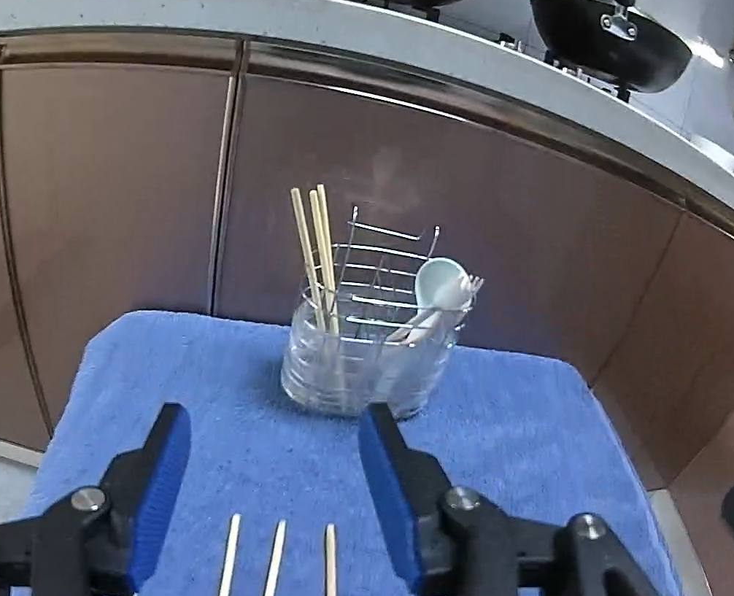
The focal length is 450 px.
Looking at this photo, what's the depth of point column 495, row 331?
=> ~546 mm
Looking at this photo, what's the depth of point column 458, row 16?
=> ~823 mm
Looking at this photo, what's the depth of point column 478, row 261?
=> ~487 mm
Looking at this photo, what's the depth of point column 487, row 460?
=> ~399 mm
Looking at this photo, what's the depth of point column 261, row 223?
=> ~430 mm
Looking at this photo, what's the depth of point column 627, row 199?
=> ~466 mm
